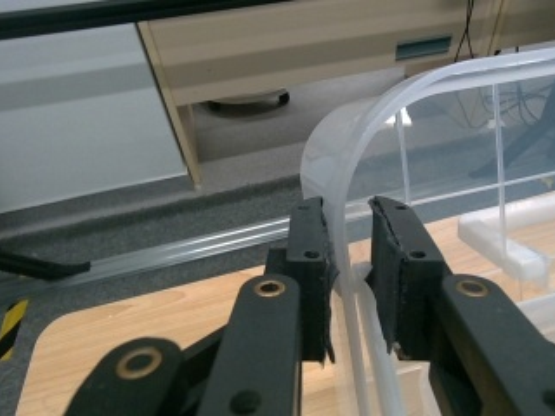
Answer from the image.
Q1. In this picture, how far from the camera is pixel (403, 68)?
A1. Approx. 1973 mm

Q2. What is the distance between the camera and pixel (170, 65)?
A2. Approx. 1165 mm

Q3. Measure the straight-line distance from pixel (35, 123) to pixel (0, 307).
A3. Approx. 538 mm

Q4. Need depth of pixel (0, 307) from the camera.
A4. Approx. 1139 mm

Q5. Please identify which of pixel (40, 80) and pixel (71, 234) is nearest the camera.
A5. Pixel (40, 80)

Q6. distance from camera to pixel (35, 123)?
A6. Approx. 1167 mm

Q7. Would pixel (113, 122) be more than 520 mm from the camera in this shot? (Y/N)
A7. Y

